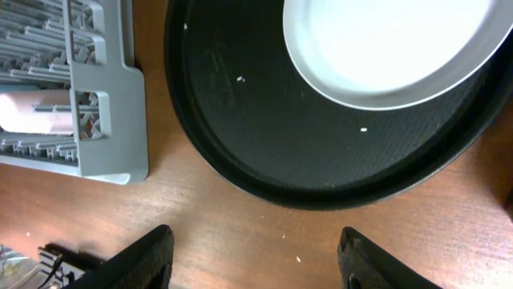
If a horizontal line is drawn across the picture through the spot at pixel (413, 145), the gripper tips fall below it.
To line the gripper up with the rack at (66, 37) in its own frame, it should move 221 mm to the left and 59 mm up.
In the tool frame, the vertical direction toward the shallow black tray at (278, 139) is down.
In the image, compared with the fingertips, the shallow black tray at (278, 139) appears higher.
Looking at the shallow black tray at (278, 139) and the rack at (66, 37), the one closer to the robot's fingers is the shallow black tray.
